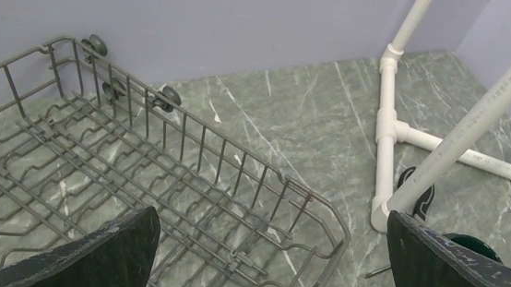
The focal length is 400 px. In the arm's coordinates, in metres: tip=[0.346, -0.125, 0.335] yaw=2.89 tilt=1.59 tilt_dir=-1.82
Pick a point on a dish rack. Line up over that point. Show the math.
Dish rack: pixel (23, 169)
Going straight down, the gripper lands: below the image
Gap right in the image ≈ -0.243 m
Gap up in the image ≈ 0.223 m
Image right, in the arm's axes = (cos(yaw), sin(yaw)) = (cos(2.89), sin(2.89)) = (-0.969, 0.249)
Image up, in the arm's axes = (-sin(yaw), cos(yaw)) = (-0.249, -0.969)
Move = gap right × image right + gap up × image up = -0.243 × (-0.969, 0.249) + 0.223 × (-0.249, -0.969) = (0.180, -0.277) m
New position = tip + move = (0.346, -0.125) + (0.180, -0.277) = (0.526, -0.402) m
Distance to move = √(0.180² + (-0.277)²) = 0.330 m
Lined up to begin with (within 0.02 m)? 0.330 ≥ 0.02, so no
